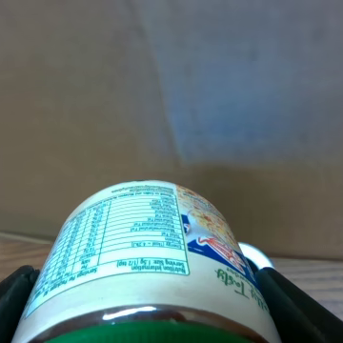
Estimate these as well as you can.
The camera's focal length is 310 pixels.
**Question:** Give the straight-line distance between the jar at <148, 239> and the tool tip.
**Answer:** From the end effector fingertips to the jar at <148, 239> it is 24 millimeters.

